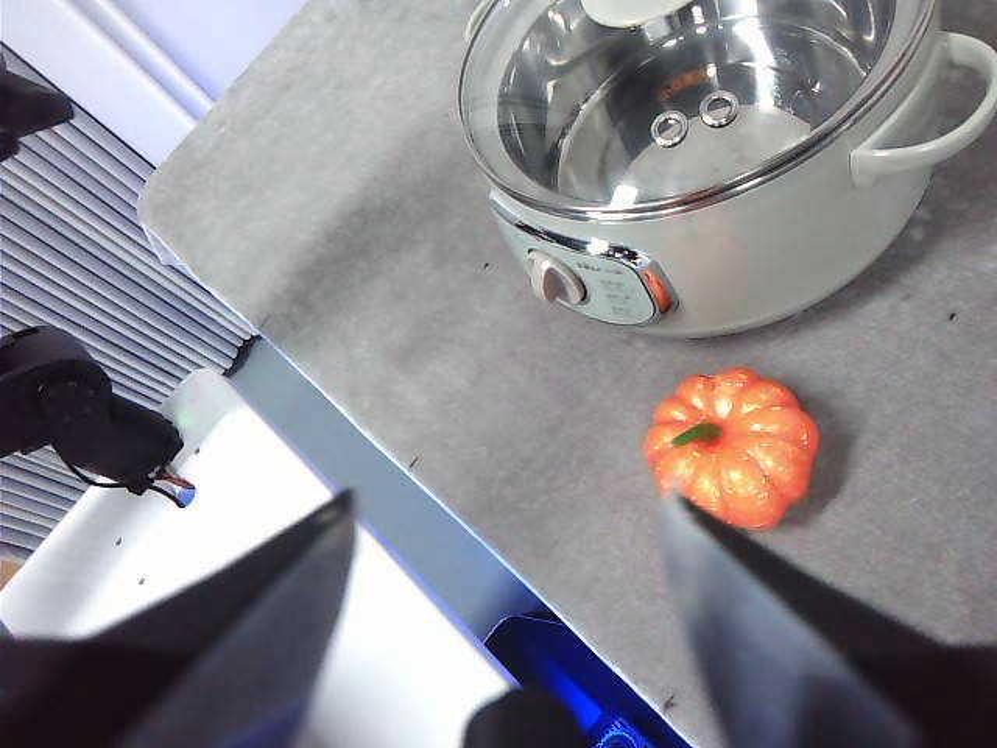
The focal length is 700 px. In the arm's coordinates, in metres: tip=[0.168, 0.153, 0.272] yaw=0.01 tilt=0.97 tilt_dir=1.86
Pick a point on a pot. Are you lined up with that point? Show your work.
Pot: at (732, 234)
Where the gripper would land, going straight down: (705, 689)
Gap right in the picture ≈ 0.052 m
Gap up in the picture ≈ 0.171 m
Picture right, in the arm's axes = (cos(yaw), sin(yaw)) = (cos(0.01), sin(0.01)) = (1.000, 0.010)
Picture up, in the arm's axes = (-sin(yaw), cos(yaw)) = (-0.010, 1.000)
Move = gap right × picture right + gap up × picture up = 0.052 × (1.000, 0.010) + 0.171 × (-0.010, 1.000) = (0.050, 0.172) m
Goal = tip + move = (0.168, 0.153) + (0.050, 0.172) = (0.218, 0.325) m
Length of the move = √(0.050² + 0.172²) = 0.179 m
Lined up (within 0.02 m)? 0.179 ≥ 0.02, so no
